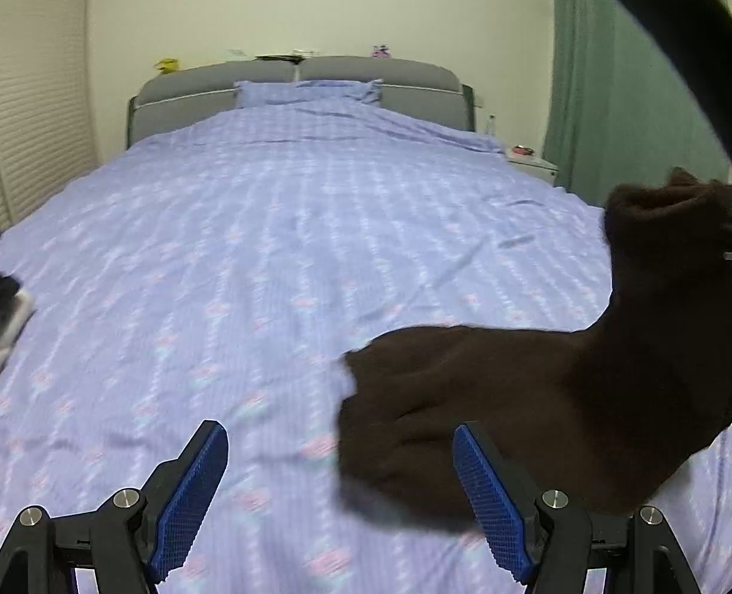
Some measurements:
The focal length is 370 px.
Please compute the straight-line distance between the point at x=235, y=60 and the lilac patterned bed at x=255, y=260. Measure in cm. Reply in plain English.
The real-world distance between the point at x=235, y=60 and the lilac patterned bed at x=255, y=260 is approximately 185 centimeters.
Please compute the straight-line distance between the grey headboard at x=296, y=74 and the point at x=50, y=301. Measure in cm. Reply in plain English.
The real-world distance between the grey headboard at x=296, y=74 and the point at x=50, y=301 is approximately 170 centimeters.
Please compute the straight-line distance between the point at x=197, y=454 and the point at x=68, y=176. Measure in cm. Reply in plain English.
The real-world distance between the point at x=197, y=454 and the point at x=68, y=176 is approximately 232 centimeters.
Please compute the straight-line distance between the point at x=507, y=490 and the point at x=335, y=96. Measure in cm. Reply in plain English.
The real-world distance between the point at x=507, y=490 and the point at x=335, y=96 is approximately 176 centimeters.
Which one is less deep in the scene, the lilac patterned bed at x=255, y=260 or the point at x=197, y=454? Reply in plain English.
Of the point at x=197, y=454 and the lilac patterned bed at x=255, y=260, the one nearer the lens is the point at x=197, y=454.
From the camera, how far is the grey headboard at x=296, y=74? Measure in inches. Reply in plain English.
The camera is separated from the grey headboard at x=296, y=74 by 64 inches.
